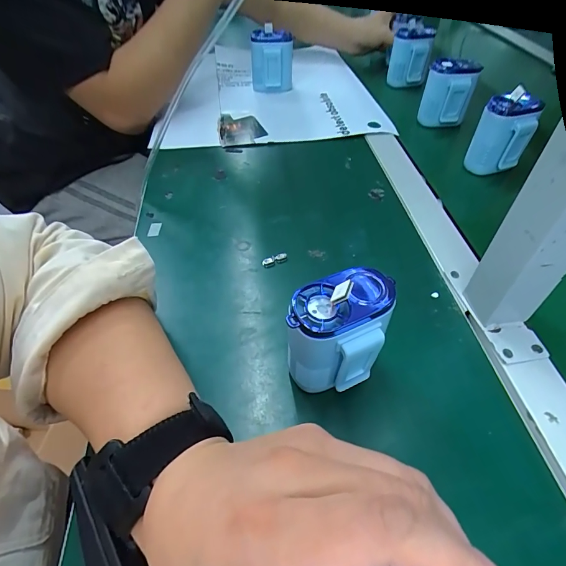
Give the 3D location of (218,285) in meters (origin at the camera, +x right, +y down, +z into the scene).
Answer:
(-0.059, 0.002, 0.336)

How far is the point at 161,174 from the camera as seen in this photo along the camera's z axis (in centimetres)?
45.7

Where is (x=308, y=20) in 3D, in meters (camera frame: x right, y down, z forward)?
(0.050, -0.508, 0.706)

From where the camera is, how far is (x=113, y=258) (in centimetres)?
23.0

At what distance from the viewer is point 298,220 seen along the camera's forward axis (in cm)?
40.1

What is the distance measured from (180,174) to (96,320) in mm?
297

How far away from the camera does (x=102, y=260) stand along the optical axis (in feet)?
0.744

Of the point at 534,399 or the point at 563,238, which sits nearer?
the point at 563,238

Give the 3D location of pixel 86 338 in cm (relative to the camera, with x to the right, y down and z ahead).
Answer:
(-11.6, 3.3, 21.5)

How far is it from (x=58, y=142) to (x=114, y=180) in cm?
11.2

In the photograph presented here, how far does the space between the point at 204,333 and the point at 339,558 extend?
0.220 metres

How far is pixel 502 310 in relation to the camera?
0.937 ft

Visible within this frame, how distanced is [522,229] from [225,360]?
23.2cm

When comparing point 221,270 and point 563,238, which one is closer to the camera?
point 563,238

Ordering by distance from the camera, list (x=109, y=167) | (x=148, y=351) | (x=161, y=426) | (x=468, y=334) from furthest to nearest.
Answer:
1. (x=109, y=167)
2. (x=468, y=334)
3. (x=148, y=351)
4. (x=161, y=426)

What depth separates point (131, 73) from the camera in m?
0.482

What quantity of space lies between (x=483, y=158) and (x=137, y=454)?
0.470 m

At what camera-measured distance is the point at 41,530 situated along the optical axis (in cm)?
20.9

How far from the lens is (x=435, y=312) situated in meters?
0.317

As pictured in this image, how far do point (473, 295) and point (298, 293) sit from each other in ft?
0.570

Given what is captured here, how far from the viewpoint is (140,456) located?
16.3 cm

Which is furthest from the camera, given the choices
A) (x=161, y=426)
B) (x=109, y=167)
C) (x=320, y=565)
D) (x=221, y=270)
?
(x=109, y=167)

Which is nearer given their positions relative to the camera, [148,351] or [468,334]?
[148,351]
